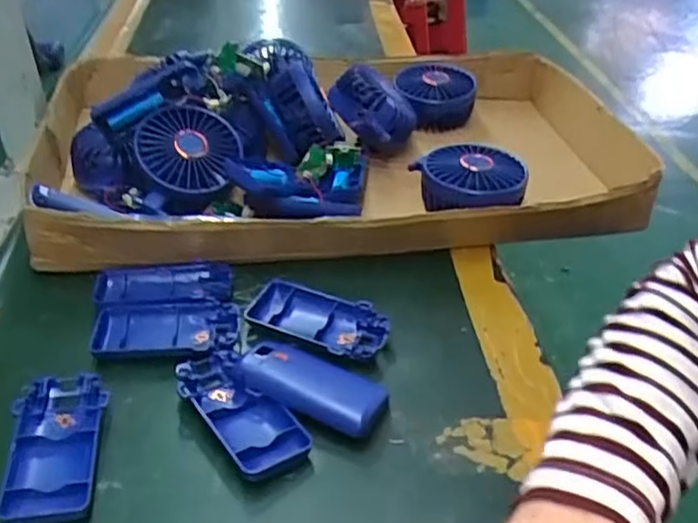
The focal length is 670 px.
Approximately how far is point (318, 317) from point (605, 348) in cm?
19.4

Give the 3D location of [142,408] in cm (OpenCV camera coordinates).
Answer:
(-12.6, 8.9, 40.7)

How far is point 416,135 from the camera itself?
2.278 feet

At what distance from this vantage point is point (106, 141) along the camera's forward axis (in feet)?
1.927

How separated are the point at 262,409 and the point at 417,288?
17.1cm

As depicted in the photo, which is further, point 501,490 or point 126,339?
point 126,339

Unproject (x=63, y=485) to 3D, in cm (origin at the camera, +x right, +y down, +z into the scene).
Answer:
(-14.9, 11.7, 35.0)

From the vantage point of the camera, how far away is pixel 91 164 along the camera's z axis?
23.21 inches

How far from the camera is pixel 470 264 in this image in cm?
54.7

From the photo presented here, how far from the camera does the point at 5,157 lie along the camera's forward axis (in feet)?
2.138

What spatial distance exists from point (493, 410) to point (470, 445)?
0.032 meters

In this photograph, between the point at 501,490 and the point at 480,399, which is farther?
the point at 480,399

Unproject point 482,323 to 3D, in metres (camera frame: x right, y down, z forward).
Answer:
(0.095, 0.044, 0.482)

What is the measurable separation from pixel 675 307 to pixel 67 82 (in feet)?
2.037

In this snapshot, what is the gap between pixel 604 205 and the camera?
540mm

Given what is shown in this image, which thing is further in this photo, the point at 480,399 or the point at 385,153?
the point at 385,153

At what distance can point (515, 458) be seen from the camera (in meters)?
0.388

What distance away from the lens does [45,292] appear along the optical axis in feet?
1.634

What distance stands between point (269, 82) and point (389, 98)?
4.58 inches

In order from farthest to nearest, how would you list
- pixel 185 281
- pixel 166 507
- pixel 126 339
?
pixel 185 281 → pixel 126 339 → pixel 166 507

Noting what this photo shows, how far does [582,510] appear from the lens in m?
0.275

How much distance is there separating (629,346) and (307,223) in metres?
0.243

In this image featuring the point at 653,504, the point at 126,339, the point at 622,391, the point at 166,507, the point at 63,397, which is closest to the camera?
the point at 653,504
